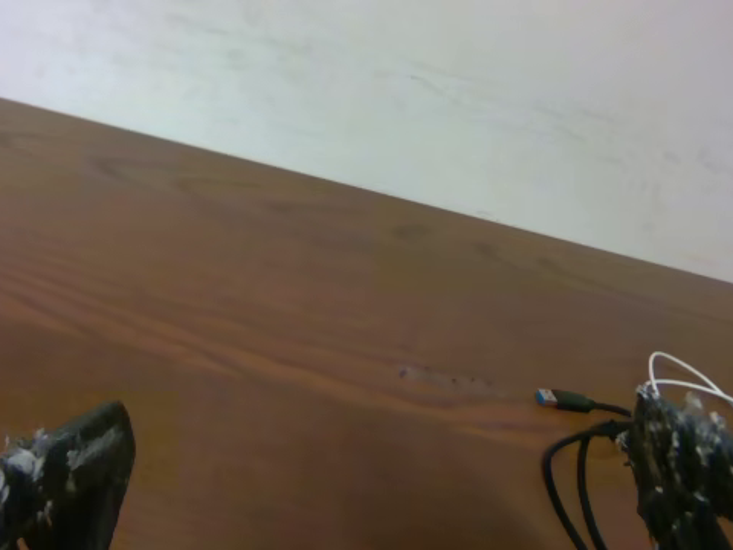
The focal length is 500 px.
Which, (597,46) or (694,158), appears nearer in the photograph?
(597,46)

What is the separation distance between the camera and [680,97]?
1.689ft

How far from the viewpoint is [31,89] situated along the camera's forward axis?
597 mm

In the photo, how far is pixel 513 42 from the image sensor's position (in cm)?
50.7

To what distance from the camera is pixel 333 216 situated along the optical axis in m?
0.533

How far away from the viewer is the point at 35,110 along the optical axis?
0.596 meters

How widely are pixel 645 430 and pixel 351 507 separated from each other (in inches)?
8.20

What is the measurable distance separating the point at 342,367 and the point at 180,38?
425mm

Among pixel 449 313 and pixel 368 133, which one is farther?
pixel 368 133

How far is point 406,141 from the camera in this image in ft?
1.875

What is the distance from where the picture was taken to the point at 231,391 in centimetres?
31.2

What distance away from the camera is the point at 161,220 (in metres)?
0.455

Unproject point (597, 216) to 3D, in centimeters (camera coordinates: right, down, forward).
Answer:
(27.8, -7.1, 59.1)

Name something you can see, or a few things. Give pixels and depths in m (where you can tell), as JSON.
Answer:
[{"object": "pale wall", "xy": [498, 92], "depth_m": 0.534}, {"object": "white cable", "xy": [697, 381]}]

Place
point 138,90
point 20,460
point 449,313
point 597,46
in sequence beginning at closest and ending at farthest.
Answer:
1. point 20,460
2. point 449,313
3. point 597,46
4. point 138,90

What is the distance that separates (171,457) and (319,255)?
23.7 centimetres

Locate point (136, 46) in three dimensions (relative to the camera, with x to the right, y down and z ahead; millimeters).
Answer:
(-259, -258, 556)

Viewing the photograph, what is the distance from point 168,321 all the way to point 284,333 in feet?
0.269
